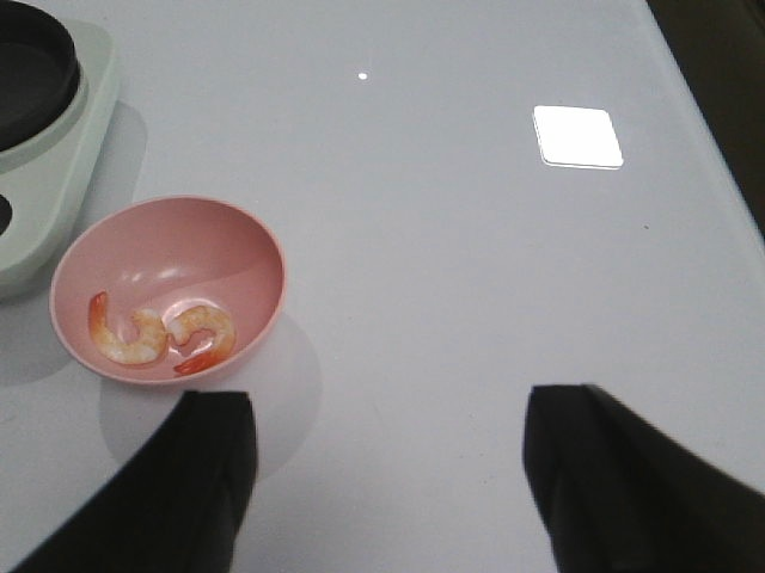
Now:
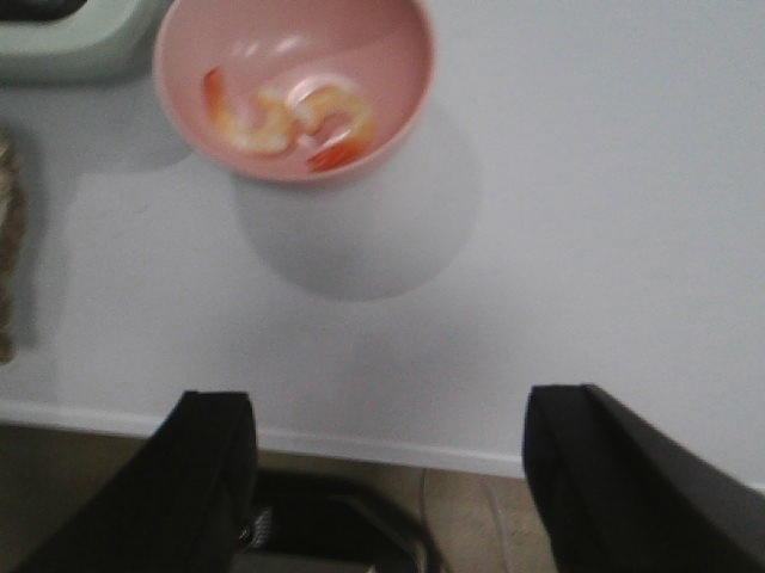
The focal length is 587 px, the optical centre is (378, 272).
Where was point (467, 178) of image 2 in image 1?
[314, 378]
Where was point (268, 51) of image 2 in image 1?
[149, 279]
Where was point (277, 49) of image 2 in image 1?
[158, 277]
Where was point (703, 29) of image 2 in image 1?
[484, 268]
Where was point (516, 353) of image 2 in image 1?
[357, 532]
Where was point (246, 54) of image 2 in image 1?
[130, 281]
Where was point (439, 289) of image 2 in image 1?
[289, 476]
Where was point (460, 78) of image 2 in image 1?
[308, 300]
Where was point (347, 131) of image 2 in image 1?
[212, 342]
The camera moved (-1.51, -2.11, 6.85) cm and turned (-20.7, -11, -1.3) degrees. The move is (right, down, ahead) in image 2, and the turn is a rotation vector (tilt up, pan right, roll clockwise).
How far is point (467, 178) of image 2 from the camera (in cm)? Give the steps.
In image 1: (314, 378)
Lens distortion: small
With the camera's turn undone = (314, 378) rotated by (20.7, 11, 1.3) degrees = (428, 163)
Shift in x = 428 - 467 = -39 px
Pixels from centre = 428 - 378 = 50 px
Depth = (focal length * move right - pixels from centre * move ahead) / shift = (587 * (-1.51) - 50 * 6.85) / (-39) = (-886.37 - 342.5) / (-39) = -1228.87 / (-39) = 31.5 cm
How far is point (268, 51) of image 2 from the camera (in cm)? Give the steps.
In image 1: (149, 279)
Lens distortion: small
With the camera's turn undone = (149, 279) rotated by (20.7, 11, 1.3) degrees = (264, 59)
Shift in y = 59 - 51 = 8 px, too small to triangulate
Depth ≈ 32.7 cm
